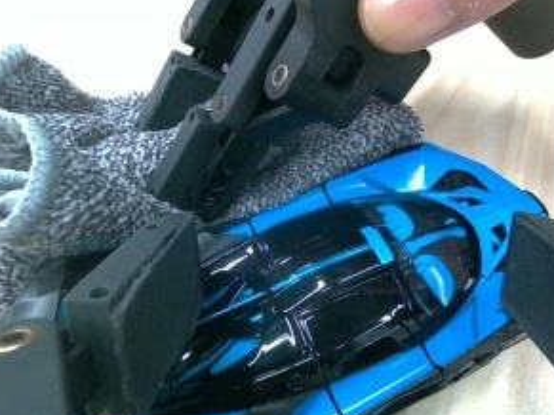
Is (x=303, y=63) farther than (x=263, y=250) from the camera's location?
No

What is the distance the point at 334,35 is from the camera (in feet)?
0.250

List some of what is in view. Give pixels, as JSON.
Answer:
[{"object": "cloth", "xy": [33, 183]}]

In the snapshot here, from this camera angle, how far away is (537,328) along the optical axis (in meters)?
0.076

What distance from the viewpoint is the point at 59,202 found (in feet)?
0.308

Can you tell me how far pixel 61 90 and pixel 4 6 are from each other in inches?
6.33

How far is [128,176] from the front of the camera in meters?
0.117

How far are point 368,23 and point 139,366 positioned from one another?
0.070m

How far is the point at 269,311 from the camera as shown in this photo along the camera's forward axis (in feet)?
0.290

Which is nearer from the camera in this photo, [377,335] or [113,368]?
[113,368]

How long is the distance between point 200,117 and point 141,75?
0.374ft

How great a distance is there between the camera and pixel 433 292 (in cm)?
9.2

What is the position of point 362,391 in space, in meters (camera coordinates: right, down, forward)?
(0.018, 0.038, 0.083)

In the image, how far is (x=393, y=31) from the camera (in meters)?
0.074

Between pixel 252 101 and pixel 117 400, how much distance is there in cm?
6.6

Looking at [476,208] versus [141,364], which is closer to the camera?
[141,364]

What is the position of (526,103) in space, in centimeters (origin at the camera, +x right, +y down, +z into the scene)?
(11.1, -4.6, 17.4)

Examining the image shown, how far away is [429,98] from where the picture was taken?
0.180 metres
